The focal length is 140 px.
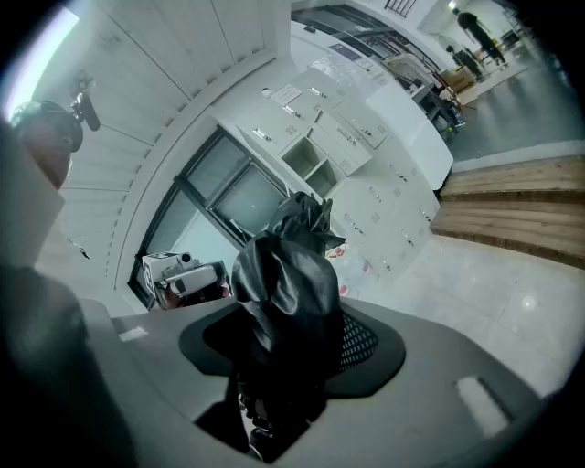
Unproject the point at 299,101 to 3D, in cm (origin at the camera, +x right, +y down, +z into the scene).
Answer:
(4.7, -97.9, 82.3)

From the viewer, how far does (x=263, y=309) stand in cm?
7.7

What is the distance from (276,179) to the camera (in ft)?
5.42

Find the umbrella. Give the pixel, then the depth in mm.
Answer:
(284, 284), 82 mm

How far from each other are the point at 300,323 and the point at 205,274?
0.16m

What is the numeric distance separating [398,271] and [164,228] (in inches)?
123.20

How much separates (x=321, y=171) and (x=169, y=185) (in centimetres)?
207.8

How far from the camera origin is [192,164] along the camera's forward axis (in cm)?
159.5

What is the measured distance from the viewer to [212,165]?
1674mm

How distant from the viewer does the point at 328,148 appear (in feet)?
2.76

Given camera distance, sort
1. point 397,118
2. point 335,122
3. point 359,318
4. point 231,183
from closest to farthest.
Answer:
1. point 359,318
2. point 335,122
3. point 397,118
4. point 231,183

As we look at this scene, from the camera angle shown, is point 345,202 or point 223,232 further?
point 223,232

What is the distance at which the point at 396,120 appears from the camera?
80.7 centimetres

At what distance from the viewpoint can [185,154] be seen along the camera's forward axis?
55.21 inches

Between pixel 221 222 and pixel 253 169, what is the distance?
788 mm

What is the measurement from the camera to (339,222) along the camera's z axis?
95.8 cm

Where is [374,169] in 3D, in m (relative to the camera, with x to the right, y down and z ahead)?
(0.613, -0.462, 0.907)

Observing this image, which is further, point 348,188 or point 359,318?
point 348,188
